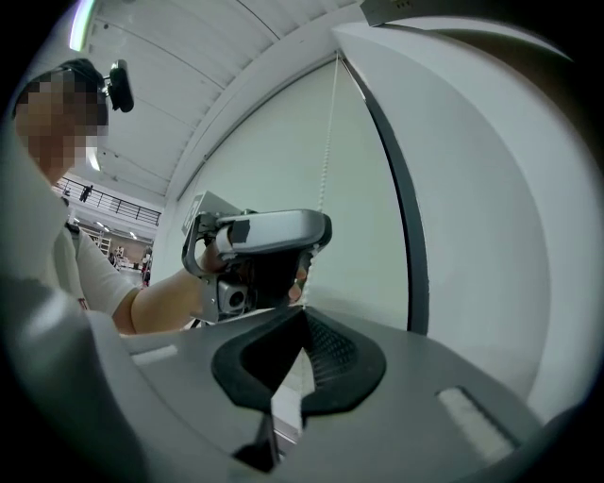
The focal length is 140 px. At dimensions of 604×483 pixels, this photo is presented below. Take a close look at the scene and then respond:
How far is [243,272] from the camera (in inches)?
6.08

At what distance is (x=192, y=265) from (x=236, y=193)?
629mm

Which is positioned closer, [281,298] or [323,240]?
[323,240]

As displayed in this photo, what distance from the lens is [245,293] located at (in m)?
0.140

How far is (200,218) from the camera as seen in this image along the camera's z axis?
128mm

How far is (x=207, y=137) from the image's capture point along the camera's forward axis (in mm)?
1278

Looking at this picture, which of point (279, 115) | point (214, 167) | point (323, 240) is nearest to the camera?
point (323, 240)

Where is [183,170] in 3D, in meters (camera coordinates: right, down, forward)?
(-2.012, -1.092, 1.769)

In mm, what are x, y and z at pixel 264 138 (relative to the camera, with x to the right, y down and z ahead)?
(-229, -539, 669)

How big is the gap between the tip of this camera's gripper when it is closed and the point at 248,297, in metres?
0.075

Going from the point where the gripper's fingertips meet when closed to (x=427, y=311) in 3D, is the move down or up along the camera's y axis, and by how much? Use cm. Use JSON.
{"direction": "down", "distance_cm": 8.4}

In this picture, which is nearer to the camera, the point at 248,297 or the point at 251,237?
the point at 251,237

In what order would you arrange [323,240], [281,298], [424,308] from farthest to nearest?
1. [424,308]
2. [281,298]
3. [323,240]

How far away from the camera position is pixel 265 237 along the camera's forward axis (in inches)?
4.11

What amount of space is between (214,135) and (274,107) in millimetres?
964

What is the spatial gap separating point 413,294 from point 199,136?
230.0 centimetres

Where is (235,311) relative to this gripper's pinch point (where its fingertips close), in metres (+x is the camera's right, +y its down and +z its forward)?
(-0.069, 0.027, 0.026)

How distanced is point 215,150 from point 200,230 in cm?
184.8

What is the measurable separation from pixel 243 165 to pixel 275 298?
2.595 ft

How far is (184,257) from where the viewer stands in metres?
0.121

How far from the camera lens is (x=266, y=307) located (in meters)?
0.152

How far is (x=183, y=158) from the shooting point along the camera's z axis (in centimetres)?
161.2

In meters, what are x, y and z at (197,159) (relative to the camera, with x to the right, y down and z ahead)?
(-1.511, -1.071, 1.547)

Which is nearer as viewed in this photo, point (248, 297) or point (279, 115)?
point (248, 297)

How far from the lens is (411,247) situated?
0.242 metres

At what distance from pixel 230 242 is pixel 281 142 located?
60.6 centimetres

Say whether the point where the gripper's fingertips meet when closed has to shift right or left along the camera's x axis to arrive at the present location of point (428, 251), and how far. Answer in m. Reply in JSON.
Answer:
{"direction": "right", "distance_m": 0.238}
